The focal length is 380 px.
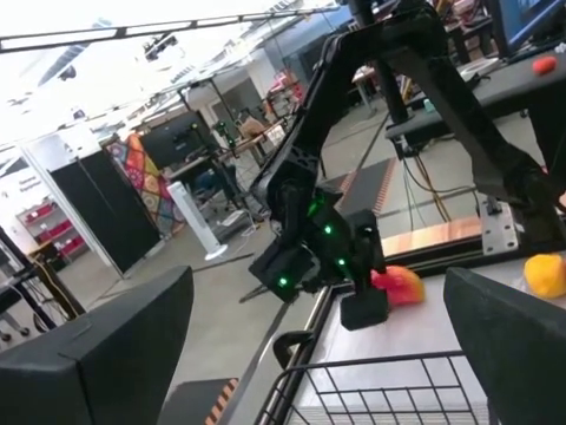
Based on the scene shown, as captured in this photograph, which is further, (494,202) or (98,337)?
(494,202)

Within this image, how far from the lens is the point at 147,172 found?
16.549ft

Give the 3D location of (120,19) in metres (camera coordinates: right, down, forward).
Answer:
(-1.552, -1.847, 3.660)

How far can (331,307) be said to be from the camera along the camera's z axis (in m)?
0.713

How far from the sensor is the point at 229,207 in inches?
189.40

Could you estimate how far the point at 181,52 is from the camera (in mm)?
4954

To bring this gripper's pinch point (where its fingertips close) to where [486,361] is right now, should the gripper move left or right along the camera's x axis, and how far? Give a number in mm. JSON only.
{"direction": "right", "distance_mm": 36}

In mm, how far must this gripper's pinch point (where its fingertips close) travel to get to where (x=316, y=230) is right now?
365

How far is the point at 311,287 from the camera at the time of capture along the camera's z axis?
50.1 centimetres

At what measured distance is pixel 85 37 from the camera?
309.0 cm

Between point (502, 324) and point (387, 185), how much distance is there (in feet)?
11.195

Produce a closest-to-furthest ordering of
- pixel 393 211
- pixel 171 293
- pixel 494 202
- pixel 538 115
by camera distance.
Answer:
1. pixel 171 293
2. pixel 494 202
3. pixel 538 115
4. pixel 393 211

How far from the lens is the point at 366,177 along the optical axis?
3.815m

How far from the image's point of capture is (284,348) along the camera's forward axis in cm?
64.1

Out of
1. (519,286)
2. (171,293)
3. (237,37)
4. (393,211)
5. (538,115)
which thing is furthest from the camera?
(237,37)

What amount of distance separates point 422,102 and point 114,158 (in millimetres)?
4794

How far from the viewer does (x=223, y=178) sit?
4368 mm

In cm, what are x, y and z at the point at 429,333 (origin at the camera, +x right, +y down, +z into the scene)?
(20.9, 17.2, 53.7)

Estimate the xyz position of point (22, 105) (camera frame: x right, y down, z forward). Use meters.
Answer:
(-2.947, -1.210, 4.325)

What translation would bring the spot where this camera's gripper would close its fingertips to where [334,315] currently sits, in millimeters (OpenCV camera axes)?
(82, 167, 579)

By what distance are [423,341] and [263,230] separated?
3499 mm

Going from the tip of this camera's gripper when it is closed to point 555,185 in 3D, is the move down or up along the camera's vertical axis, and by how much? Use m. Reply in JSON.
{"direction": "up", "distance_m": 0.058}

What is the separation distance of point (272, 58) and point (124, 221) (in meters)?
2.914

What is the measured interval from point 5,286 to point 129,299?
3.325 metres

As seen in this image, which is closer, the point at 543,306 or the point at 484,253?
the point at 543,306

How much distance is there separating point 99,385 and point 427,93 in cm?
50.3

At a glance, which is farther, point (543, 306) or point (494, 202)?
point (494, 202)
